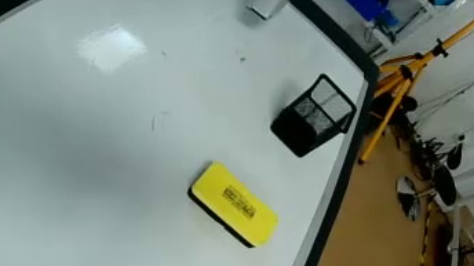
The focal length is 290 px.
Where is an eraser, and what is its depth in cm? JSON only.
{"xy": [233, 203], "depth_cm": 33.6}
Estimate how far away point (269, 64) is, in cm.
51.7
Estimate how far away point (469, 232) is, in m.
2.610
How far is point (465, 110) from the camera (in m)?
2.126
